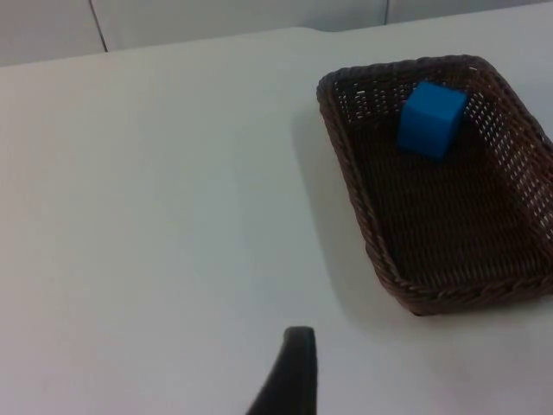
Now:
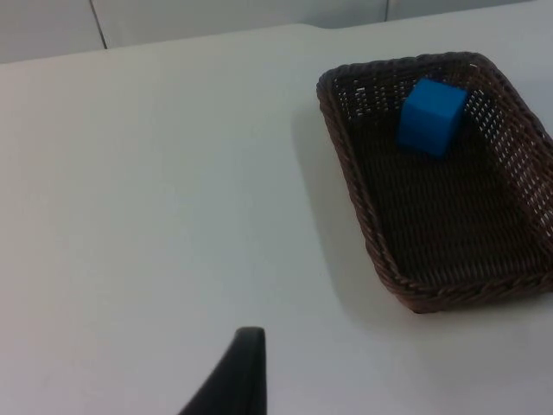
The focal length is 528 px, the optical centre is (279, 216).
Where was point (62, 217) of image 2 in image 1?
[62, 219]
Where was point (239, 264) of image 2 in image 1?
[239, 266]
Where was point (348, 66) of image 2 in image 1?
[348, 69]
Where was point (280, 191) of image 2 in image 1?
[280, 193]
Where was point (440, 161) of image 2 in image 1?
[440, 163]
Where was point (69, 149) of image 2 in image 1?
[69, 151]
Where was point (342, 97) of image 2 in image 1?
[342, 100]
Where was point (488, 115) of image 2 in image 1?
[488, 118]
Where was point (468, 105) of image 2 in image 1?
[468, 107]
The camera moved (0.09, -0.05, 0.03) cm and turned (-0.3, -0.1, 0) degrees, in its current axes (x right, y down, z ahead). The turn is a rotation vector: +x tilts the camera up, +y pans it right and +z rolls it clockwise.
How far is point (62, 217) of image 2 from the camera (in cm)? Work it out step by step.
In image 1: (62, 219)
Lens distortion: small
Without the rotation = (62, 219) rotated by (0.3, 0.1, 0) degrees = (63, 216)
Shift in x = 63 - 62 = 1 px, too small to triangulate
Depth ~ 52.7 cm
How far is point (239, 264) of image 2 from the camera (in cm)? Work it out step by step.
In image 1: (239, 266)
Lens distortion: small
Without the rotation = (239, 266) rotated by (0.3, 0.1, 0) degrees = (240, 263)
Shift in x = 240 - 239 = 1 px, too small to triangulate
Depth ~ 48.4 cm
